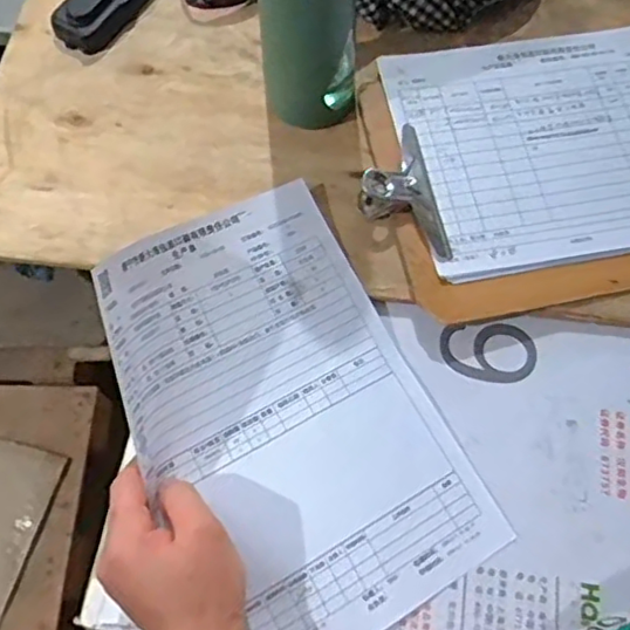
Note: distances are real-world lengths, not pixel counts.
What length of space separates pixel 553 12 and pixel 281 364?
16.11 inches

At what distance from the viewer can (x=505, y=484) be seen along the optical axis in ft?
1.551

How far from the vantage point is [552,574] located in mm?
452

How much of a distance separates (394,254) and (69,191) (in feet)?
0.837

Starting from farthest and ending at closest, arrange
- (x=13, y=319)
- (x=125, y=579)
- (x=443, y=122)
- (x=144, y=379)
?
1. (x=13, y=319)
2. (x=443, y=122)
3. (x=144, y=379)
4. (x=125, y=579)

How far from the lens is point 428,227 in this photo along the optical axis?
1.686 feet

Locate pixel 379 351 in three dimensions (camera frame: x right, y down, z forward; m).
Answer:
(0.047, 0.026, 0.503)

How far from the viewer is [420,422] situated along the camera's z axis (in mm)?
487

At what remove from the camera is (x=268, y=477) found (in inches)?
18.41

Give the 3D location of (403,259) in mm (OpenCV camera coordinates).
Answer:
(66, -42, 513)

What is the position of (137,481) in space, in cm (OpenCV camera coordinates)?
(-10.4, 9.7, 43.0)

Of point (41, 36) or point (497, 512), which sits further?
point (41, 36)

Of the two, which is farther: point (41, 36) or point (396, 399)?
point (41, 36)

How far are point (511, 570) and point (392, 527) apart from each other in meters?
0.079

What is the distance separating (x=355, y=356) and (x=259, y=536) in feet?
0.440

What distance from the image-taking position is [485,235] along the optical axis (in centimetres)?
51.2

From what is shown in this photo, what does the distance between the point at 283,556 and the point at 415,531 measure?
85mm

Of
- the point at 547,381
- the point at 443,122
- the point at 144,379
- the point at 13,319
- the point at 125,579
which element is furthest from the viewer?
the point at 13,319

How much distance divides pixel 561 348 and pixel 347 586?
0.727 feet

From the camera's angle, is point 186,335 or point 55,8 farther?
point 55,8

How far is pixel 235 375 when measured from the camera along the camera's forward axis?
48.7 centimetres

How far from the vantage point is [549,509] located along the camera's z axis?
46.5 centimetres

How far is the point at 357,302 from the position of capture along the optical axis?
511 mm
